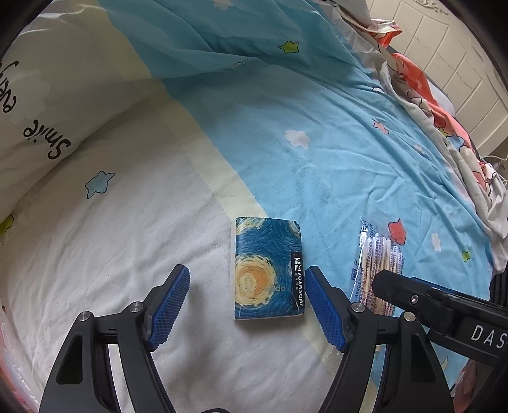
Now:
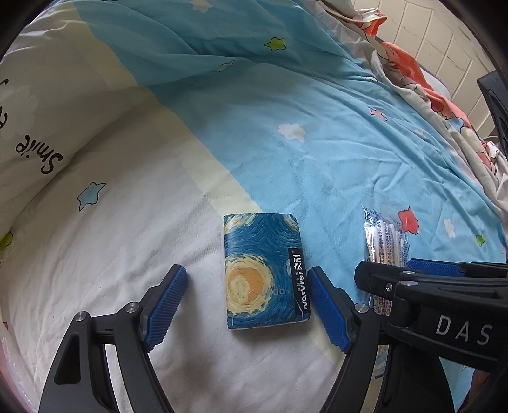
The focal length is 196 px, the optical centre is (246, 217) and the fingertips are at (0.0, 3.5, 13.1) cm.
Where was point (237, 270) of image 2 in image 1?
[246, 268]
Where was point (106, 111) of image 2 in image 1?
[118, 101]
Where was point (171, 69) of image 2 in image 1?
[185, 64]
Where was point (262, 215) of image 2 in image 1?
[270, 220]
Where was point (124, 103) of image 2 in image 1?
[136, 94]
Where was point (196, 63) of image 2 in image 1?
[209, 60]
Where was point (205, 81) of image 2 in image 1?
[217, 79]
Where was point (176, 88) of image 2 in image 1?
[187, 83]
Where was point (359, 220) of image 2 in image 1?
[352, 228]
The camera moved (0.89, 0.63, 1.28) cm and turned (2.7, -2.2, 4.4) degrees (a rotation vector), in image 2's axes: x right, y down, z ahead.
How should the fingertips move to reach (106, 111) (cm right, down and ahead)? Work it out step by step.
Same point in image 1: (118, 101)
Lens distortion: too large to triangulate
Estimated depth ≈ 14.2 cm
Right of the camera ≈ -14.5 cm
Down from the camera ≈ -11.0 cm
Offset = (right, down, depth) − fingertips = (-14.5, -11.0, 14.2) − (0.0, 3.5, 13.1) = (-14.5, -14.5, 1.1) cm
If I closed now, would that point be between the fingertips? no
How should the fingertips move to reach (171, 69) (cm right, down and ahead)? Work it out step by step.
Same point in image 1: (185, 64)
Lens distortion: too large to triangulate
Estimated depth ≈ 14.9 cm
Right of the camera ≈ -7.8 cm
Down from the camera ≈ -15.4 cm
Offset = (right, down, depth) − fingertips = (-7.8, -15.4, 14.9) − (0.0, 3.5, 13.1) = (-7.8, -18.9, 1.8) cm
If I closed now, would that point be between the fingertips? no
